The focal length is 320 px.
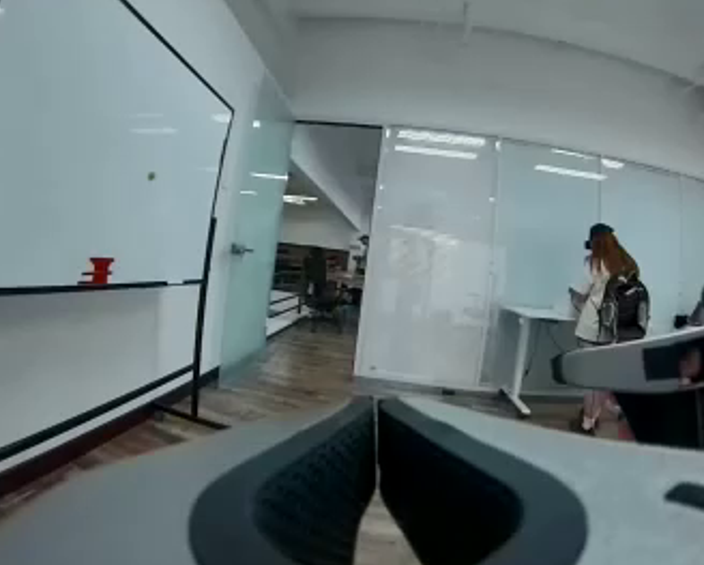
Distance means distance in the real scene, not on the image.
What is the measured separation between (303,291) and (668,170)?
4371mm

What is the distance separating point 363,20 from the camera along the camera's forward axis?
2.73 m

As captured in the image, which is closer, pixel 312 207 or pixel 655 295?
pixel 655 295

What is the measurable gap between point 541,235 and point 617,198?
3.063 feet

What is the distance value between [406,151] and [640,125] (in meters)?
2.57

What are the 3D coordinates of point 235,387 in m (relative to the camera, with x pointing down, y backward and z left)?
(0.784, -2.321, 0.861)

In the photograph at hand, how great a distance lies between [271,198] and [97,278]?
1.95 meters

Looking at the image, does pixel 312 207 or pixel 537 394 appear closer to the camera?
pixel 537 394

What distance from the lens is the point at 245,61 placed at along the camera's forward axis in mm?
1917

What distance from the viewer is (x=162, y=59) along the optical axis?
0.93 m

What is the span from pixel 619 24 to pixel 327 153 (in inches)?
130.15

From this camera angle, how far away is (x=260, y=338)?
290.7 centimetres

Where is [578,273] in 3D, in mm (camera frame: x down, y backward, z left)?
(-37, -2662, -2131)

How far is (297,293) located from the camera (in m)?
3.98

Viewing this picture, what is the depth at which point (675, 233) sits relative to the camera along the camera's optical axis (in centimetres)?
245.3

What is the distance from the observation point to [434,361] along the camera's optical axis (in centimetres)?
289.2

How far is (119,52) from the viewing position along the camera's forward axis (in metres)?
0.74

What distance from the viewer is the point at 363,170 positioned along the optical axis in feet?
11.05

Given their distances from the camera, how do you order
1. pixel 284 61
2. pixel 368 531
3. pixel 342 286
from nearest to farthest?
pixel 368 531
pixel 284 61
pixel 342 286

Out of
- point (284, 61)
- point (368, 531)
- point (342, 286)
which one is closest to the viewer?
point (368, 531)

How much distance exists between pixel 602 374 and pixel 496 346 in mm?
2933

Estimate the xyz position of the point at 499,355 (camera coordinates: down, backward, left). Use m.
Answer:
(0.697, -2.810, -1.340)
